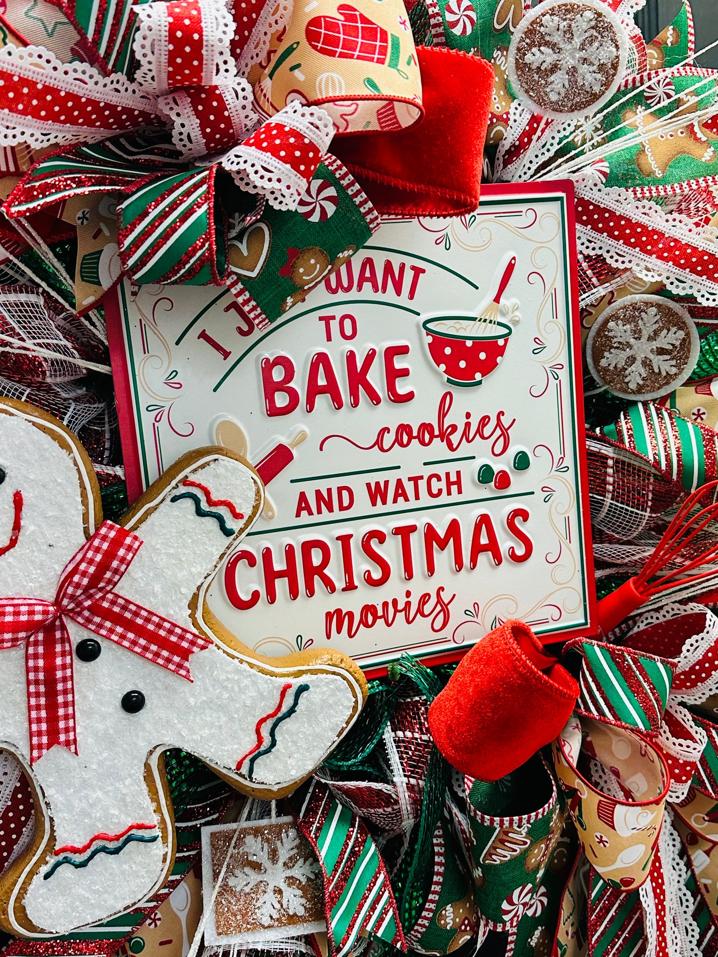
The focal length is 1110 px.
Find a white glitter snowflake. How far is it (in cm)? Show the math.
Location: (572, 53)
Endpoints: (560, 99), (574, 16)
Span in the image = sqrt((574 - 560)**2 + (99 - 16)**2) = 84 px
Real span ~ 4.6 cm
Distance from the camera = focal length * real span / span in the image = 1110 * 4.6 / 84 = 60.8 cm
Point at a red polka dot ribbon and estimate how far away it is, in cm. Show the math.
Location: (282, 155)
Endpoints: (247, 189), (325, 113)
Span in the image = sqrt((325 - 247)**2 + (189 - 113)**2) = 109 px
Real span ~ 5.1 cm
Distance from the camera = focal length * real span / span in the image = 1110 * 5.1 / 109 = 51.9 cm
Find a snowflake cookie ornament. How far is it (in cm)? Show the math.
Location: (261, 882)
Endpoints: (230, 824), (288, 936)
Span in the image = sqrt((288 - 230)**2 + (936 - 824)**2) = 126 px
Real span ~ 6.9 cm
Distance from the camera = focal length * real span / span in the image = 1110 * 6.9 / 126 = 60.8 cm
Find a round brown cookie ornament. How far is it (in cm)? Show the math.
Location: (642, 347)
Endpoints: (588, 363), (697, 332)
Span in the image = sqrt((697 - 588)**2 + (363 - 332)**2) = 113 px
Real span ~ 6.7 cm
Distance from the camera = focal length * real span / span in the image = 1110 * 6.7 / 113 = 65.8 cm
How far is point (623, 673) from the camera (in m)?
0.64
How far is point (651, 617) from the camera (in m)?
0.68
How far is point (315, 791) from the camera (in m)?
0.62
